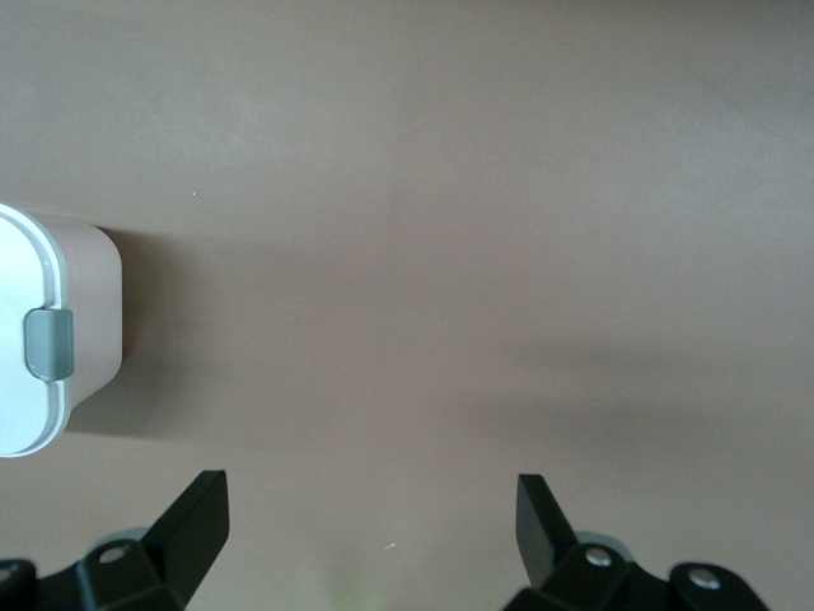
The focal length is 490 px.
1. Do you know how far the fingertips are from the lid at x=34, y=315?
About 0.407 m.
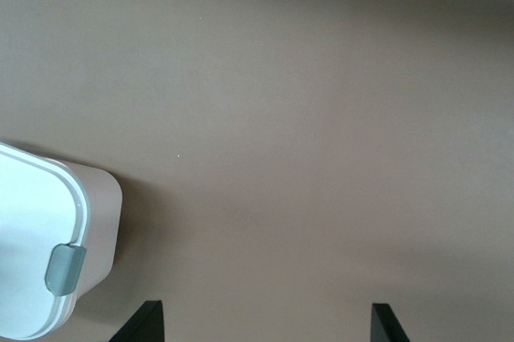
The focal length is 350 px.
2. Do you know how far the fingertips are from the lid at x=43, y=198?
About 0.406 m.
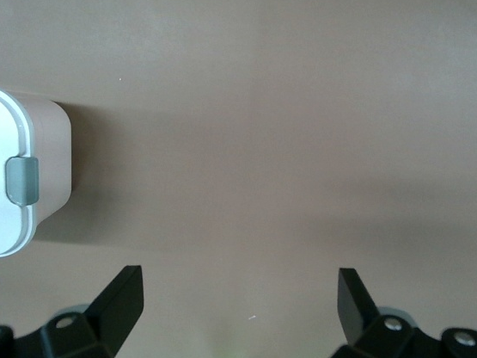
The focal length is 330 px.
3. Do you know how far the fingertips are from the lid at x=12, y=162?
About 0.407 m.
